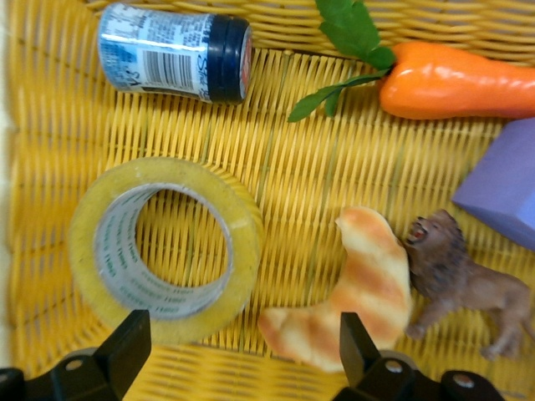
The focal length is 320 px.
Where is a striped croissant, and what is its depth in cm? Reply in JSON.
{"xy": [372, 288], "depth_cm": 19.7}
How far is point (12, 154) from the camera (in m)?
0.183
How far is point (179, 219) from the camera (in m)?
0.238
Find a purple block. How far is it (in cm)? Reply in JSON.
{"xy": [496, 192], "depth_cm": 17.7}
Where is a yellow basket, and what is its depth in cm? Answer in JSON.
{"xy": [364, 156], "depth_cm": 21.9}
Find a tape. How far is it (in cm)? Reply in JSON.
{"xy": [115, 281], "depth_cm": 19.9}
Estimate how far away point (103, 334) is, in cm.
24.6
